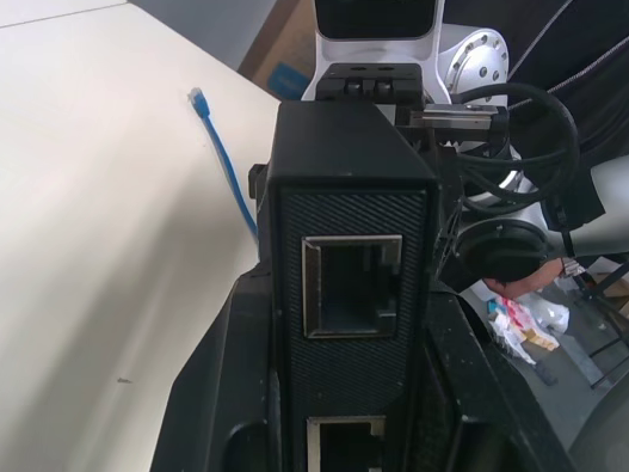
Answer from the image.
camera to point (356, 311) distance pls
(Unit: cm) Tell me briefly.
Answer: Roughly 6.8 centimetres from the viewpoint.
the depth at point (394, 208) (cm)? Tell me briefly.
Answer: Somewhere near 6.3 centimetres.
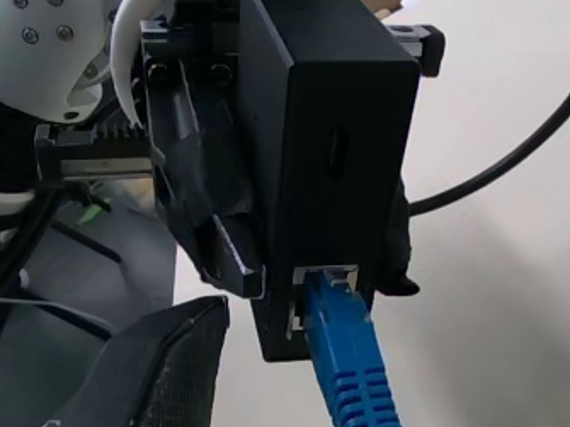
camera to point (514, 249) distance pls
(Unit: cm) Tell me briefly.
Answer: Roughly 30.5 centimetres from the viewpoint.
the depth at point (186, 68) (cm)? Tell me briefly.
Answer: Somewhere near 15.8 centimetres.
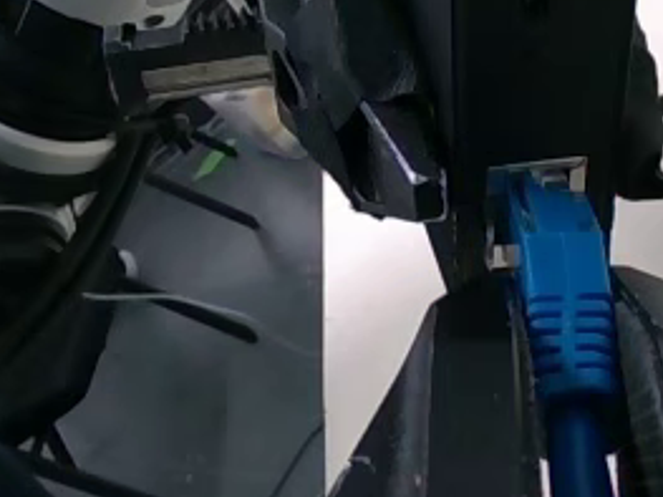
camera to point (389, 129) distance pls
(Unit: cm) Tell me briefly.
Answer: Roughly 11.0 centimetres from the viewpoint.
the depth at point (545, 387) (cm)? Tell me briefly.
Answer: Somewhere near 8.2 centimetres.
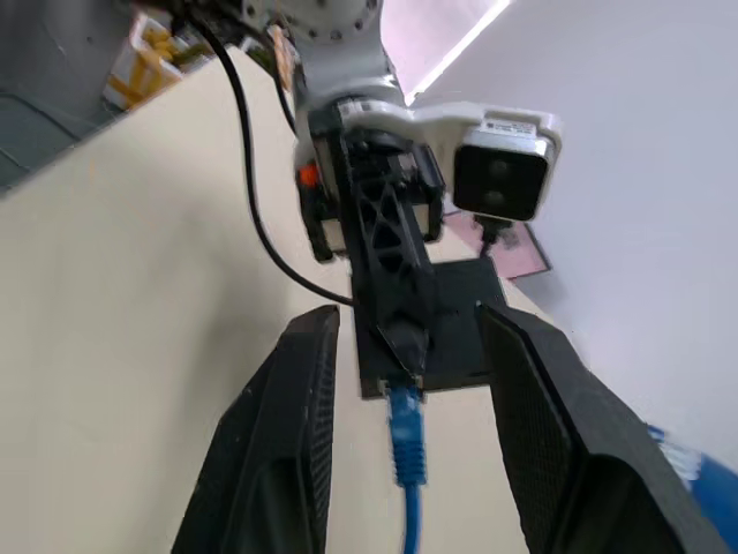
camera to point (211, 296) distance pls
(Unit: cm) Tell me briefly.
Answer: Roughly 28.9 centimetres from the viewpoint.
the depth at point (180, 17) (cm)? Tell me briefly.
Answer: Somewhere near 24.3 centimetres.
